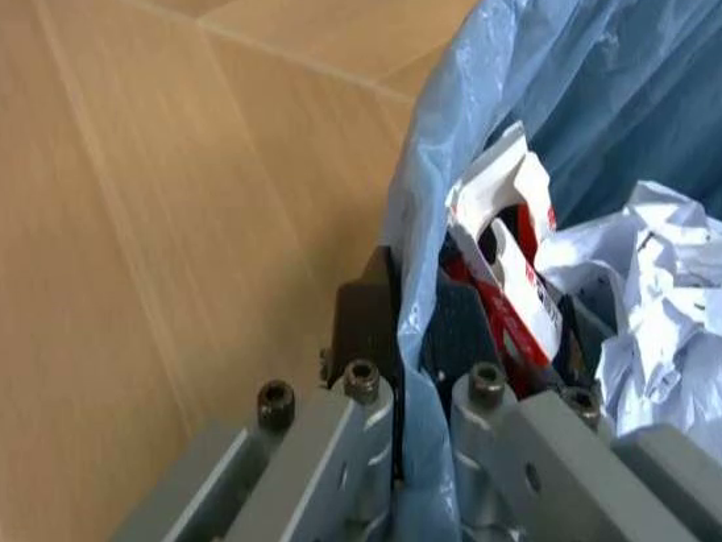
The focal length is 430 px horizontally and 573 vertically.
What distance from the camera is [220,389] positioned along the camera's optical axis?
0.39 metres

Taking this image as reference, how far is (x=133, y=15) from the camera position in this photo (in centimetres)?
48.2

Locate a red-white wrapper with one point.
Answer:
(513,251)

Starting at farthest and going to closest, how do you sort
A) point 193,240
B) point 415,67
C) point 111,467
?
point 415,67
point 193,240
point 111,467

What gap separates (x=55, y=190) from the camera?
41.1 centimetres

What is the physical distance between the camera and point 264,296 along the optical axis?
41.7 cm

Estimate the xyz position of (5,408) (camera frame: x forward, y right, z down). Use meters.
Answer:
(0.356, -0.296, 0.086)

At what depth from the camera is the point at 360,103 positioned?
483 mm

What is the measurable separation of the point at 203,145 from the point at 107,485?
0.831 ft

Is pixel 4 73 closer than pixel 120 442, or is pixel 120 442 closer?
pixel 120 442

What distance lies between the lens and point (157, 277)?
40.2 centimetres

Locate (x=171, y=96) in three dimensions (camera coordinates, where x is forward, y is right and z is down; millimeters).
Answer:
(457, -202, -139)

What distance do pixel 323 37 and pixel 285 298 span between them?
9.51 inches

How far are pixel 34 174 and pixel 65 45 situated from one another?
12.4 cm

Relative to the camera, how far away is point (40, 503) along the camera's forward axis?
0.34 m

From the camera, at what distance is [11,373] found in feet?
1.19

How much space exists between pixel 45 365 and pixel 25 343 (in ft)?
0.08

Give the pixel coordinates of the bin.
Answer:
(631, 61)

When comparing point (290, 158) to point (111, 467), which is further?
point (290, 158)
